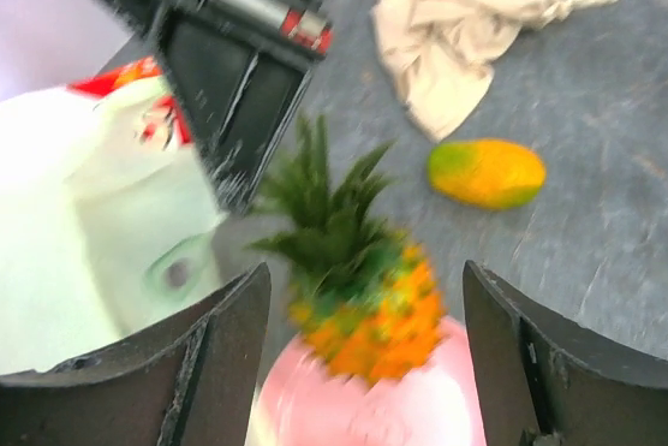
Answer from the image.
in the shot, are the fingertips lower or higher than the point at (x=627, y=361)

Higher.

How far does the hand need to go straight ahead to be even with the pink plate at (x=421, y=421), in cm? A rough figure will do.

3 cm.

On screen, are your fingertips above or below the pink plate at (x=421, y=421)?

Above.

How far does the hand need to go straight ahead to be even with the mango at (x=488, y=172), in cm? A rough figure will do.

22 cm.

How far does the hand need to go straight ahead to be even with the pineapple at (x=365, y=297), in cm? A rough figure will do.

6 cm.

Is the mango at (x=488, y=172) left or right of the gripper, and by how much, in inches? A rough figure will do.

4 in right.

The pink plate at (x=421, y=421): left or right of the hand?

Right.

